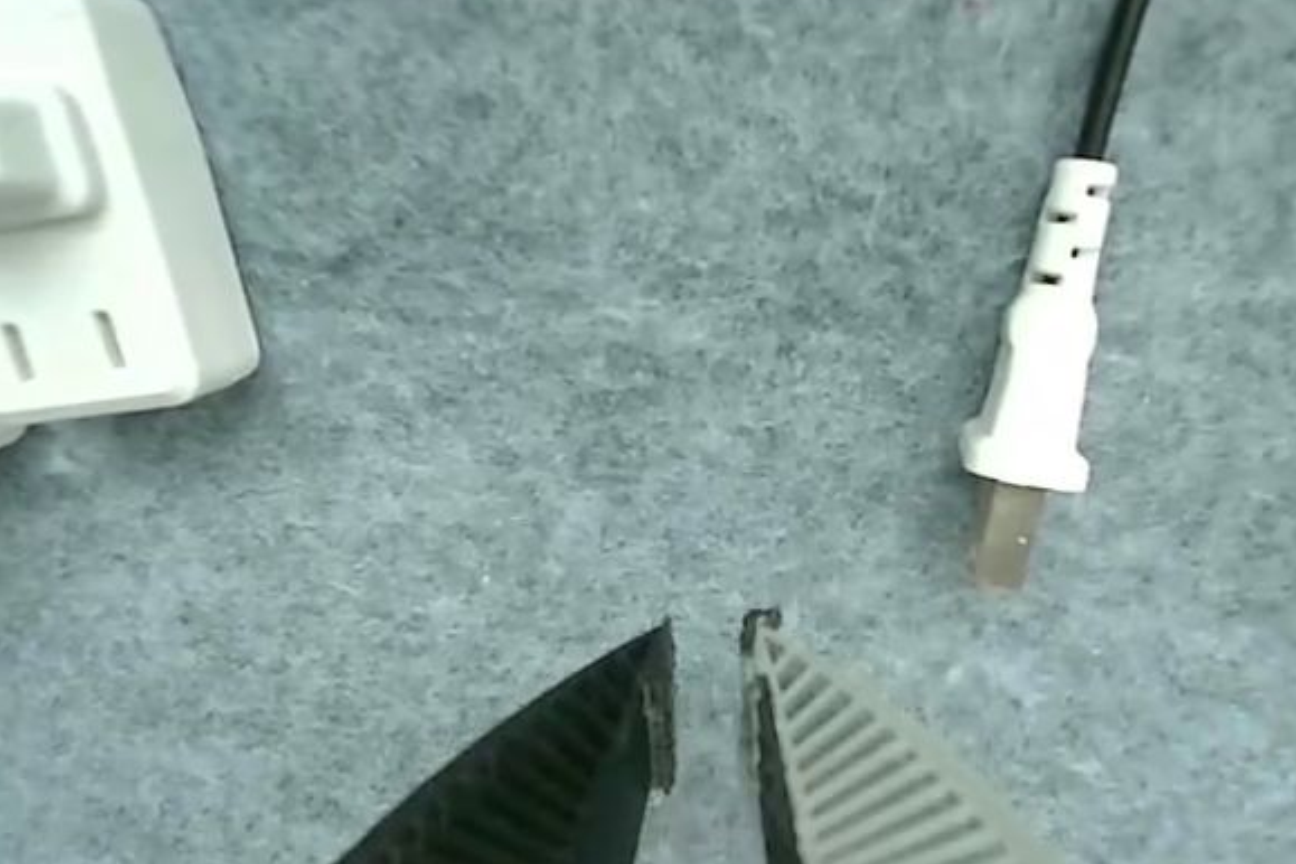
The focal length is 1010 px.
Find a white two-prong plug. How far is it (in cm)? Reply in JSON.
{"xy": [1024, 437], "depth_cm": 12.0}
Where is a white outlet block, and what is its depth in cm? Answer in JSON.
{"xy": [117, 296], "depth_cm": 11.9}
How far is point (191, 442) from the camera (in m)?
0.15
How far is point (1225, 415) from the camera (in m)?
0.14
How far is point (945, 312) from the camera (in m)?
0.13
